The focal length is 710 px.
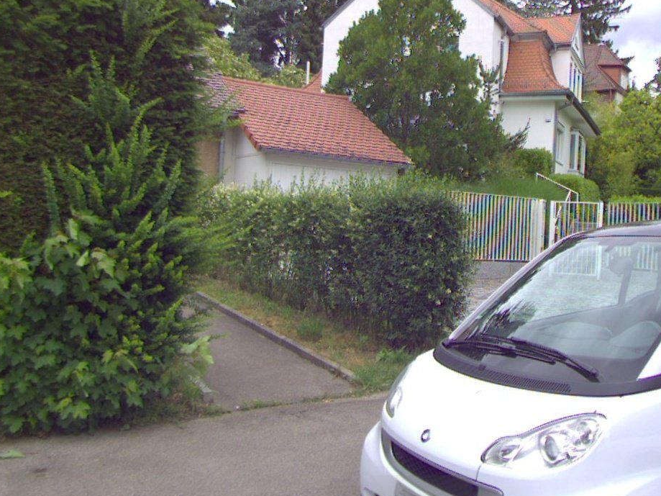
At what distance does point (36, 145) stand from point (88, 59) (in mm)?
619

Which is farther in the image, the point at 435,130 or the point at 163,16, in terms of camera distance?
the point at 435,130

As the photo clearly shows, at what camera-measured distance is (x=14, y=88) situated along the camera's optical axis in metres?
4.51

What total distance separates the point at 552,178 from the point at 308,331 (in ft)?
49.7

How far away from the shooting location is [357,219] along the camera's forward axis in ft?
23.8

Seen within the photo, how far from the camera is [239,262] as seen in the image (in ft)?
33.4

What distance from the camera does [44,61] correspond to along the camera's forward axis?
470 centimetres

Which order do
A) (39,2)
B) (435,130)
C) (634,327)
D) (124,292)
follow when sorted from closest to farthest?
(634,327) → (39,2) → (124,292) → (435,130)

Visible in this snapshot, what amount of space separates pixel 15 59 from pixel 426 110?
1306 cm

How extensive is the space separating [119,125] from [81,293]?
1087mm

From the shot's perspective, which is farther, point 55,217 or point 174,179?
point 174,179

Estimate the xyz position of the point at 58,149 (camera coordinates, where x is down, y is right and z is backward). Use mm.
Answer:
(-614, -1748, -4630)

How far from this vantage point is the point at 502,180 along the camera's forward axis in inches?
717

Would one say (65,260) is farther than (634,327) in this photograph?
Yes

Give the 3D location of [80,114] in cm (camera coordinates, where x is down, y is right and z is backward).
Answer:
(-83, -163, -467)

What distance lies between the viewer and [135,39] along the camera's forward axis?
4688mm

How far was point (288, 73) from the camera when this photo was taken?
34.7 meters

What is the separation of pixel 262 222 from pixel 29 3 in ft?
17.4

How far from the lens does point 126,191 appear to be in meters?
4.69

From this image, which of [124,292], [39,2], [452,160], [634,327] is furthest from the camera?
[452,160]

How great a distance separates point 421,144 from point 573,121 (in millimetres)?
19574

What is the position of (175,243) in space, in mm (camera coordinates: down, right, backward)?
(-31, -1043, -4856)

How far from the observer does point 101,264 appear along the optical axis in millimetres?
4526
